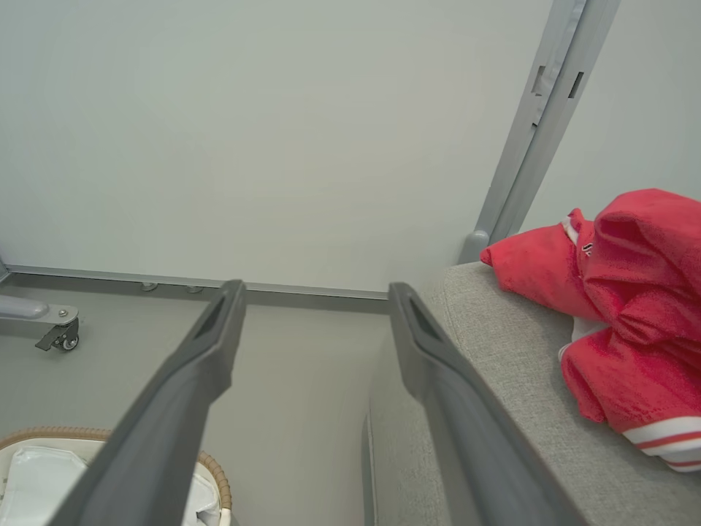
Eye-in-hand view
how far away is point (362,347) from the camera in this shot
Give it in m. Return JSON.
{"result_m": 0.729}
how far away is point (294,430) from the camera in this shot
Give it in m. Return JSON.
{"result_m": 0.567}
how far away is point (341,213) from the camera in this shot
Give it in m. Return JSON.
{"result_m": 0.647}
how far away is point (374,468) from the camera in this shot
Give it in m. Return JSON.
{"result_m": 0.407}
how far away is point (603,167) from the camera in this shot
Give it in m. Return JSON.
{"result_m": 0.623}
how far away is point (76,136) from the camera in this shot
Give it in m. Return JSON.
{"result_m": 0.531}
